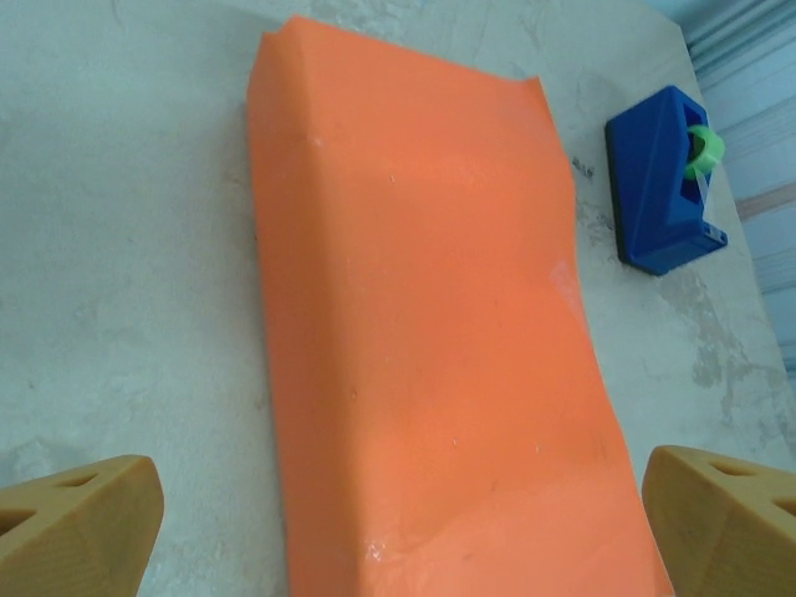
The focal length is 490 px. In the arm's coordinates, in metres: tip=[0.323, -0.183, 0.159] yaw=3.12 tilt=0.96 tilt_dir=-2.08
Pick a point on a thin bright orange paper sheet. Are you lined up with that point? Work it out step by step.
Thin bright orange paper sheet: pixel (454, 465)
Where the gripper would land if it went straight down: (210, 473)
Error right in the image ≈ 0.072 m
Error up in the image ≈ 0.004 m
Image right, in the arm's axes = (cos(yaw), sin(yaw)) = (cos(3.12), sin(3.12)) = (-1.000, 0.022)
Image up, in the arm's axes = (-sin(yaw), cos(yaw)) = (-0.022, -1.000)
Move = error right × image right + error up × image up = 0.072 × (-1.000, 0.022) + 0.004 × (-0.022, -1.000) = (-0.072, -0.002) m
Target = tip + move = (0.323, -0.183) + (-0.072, -0.002) = (0.251, -0.185) m
Length of the move = √((-0.072)² + (-0.002)²) = 0.072 m
Lined up (within 0.02 m)? 0.072 ≥ 0.02, so no
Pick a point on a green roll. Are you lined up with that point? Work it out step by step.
Green roll: pixel (705, 154)
Where the gripper would land if it went straight down: (210, 473)
Error right in the image ≈ 0.349 m
Error up in the image ≈ 0.254 m
Image right, in the arm's axes = (cos(yaw), sin(yaw)) = (cos(3.12), sin(3.12)) = (-1.000, 0.022)
Image up, in the arm's axes = (-sin(yaw), cos(yaw)) = (-0.022, -1.000)
Move = error right × image right + error up × image up = 0.349 × (-1.000, 0.022) + 0.254 × (-0.022, -1.000) = (-0.355, -0.246) m
Target = tip + move = (0.323, -0.183) + (-0.355, -0.246) = (-0.032, -0.429) m
Length of the move = √((-0.355)² + (-0.246)²) = 0.432 m
Lined up (within 0.02 m)? 0.432 ≥ 0.02, so no
